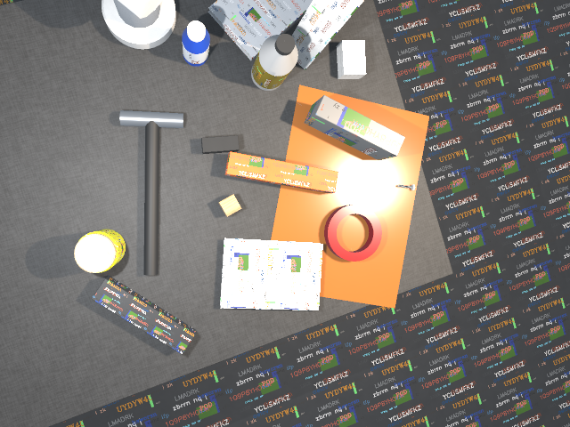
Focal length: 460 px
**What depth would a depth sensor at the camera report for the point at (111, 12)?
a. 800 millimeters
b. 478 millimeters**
a.

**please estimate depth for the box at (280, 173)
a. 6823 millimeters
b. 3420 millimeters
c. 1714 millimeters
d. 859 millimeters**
d.

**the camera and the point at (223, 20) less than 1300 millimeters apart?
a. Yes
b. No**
a.

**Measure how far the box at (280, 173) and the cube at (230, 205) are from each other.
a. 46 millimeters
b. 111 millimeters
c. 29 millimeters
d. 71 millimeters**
b.

